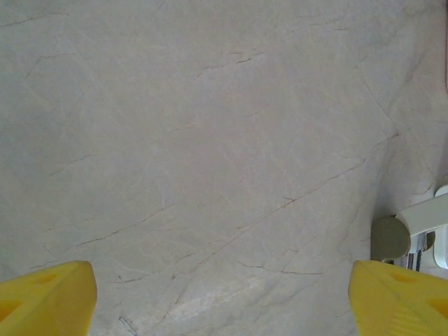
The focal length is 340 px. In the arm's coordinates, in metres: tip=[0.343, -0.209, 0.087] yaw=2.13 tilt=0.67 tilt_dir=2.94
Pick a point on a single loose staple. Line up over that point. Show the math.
Single loose staple: at (126, 325)
Where the gripper would land: (147, 231)
Offset right in the image ≈ -0.009 m
Offset up in the image ≈ -0.041 m
Image right, in the arm's axes = (cos(yaw), sin(yaw)) = (cos(2.13), sin(2.13)) = (-0.531, 0.848)
Image up, in the arm's axes = (-sin(yaw), cos(yaw)) = (-0.848, -0.531)
Move = offset right × image right + offset up × image up = -0.009 × (-0.531, 0.848) + (-0.041) × (-0.848, -0.531) = (0.040, 0.014) m
New position = tip + move = (0.343, -0.209) + (0.040, 0.014) = (0.383, -0.195) m
Length of the move = √(0.040² + 0.014²) = 0.042 m
Lined up already (within 0.02 m)? 0.042 ≥ 0.02, so no
